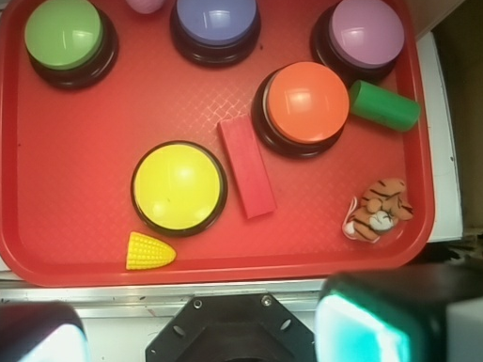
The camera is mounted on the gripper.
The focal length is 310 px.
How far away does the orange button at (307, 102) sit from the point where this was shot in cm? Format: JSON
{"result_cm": 26.3}

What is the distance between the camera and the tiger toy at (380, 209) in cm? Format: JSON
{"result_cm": 26.7}

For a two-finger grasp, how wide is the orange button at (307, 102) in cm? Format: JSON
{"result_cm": 7.5}

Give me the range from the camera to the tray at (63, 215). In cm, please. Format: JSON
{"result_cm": 28.8}

